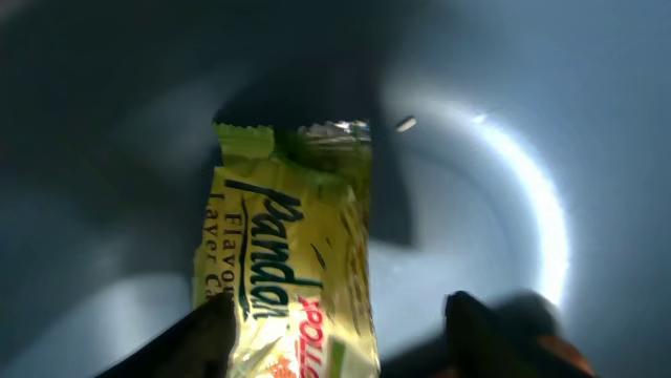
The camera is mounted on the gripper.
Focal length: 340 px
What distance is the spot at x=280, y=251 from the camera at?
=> 8.7 cm
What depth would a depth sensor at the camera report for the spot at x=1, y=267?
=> 9.9 cm
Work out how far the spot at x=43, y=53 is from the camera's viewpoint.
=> 8.6 cm
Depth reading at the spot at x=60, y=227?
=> 9.8 cm
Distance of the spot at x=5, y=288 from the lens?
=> 10.1 cm
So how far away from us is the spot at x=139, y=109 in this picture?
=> 9.3 cm
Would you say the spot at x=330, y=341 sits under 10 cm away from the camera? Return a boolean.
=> True
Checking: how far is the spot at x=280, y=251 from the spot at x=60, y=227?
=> 6.8 cm
